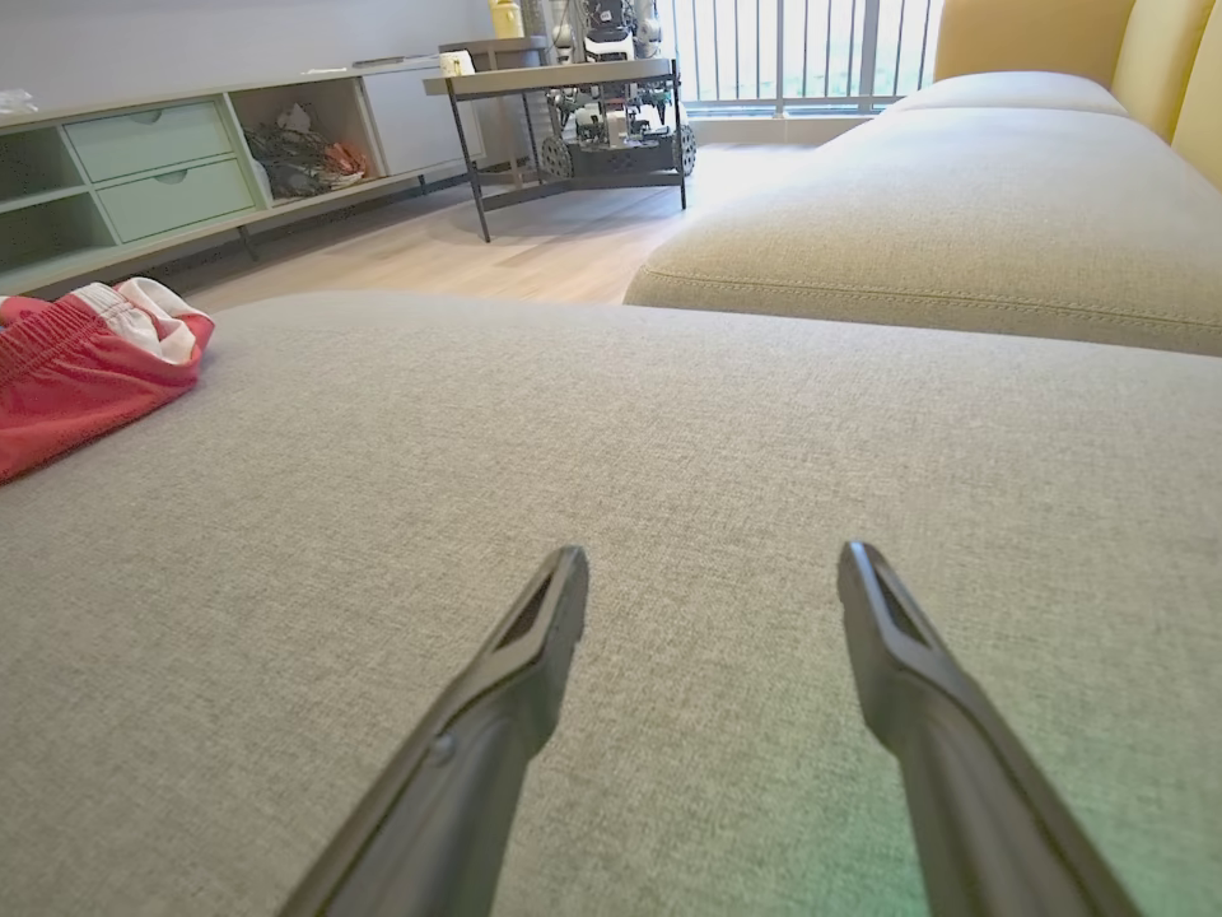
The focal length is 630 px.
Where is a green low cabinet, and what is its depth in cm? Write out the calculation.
Location: (140, 167)
Opposite edges: (165, 98), (187, 242)
Span in the image = √((187 - 165)² + (242 - 98)²) = 146 px
Actual span ≈ 38.1 cm
Distance from the camera = focal length · actual span / span in the image = 630 · 38.1 / 146 = 164.4 cm
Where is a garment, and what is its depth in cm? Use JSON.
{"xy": [38, 377], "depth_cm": 23.5}
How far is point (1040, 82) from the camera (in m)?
1.740
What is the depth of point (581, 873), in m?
0.107
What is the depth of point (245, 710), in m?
0.140
